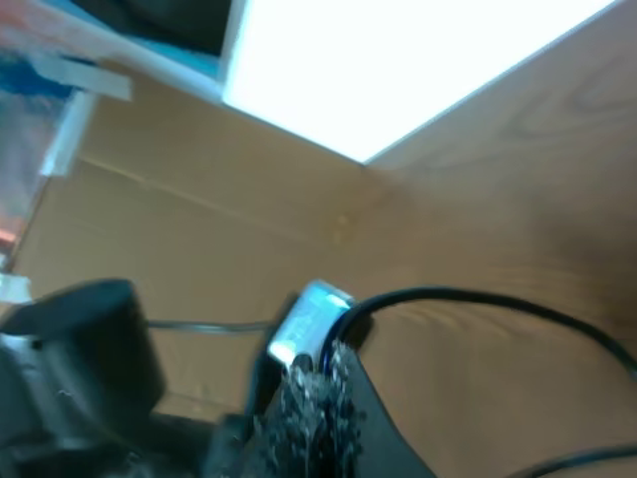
farther item, pixel (489, 82) vs pixel (214, 179)	Pixel (214, 179)
pixel (63, 321) depth from viewpoint	0.180 m
viewer distance to pixel (445, 388)	0.462 m
pixel (102, 167)-pixel (349, 80) closer to camera	Pixel (349, 80)
measured depth of pixel (120, 33)	0.876 m
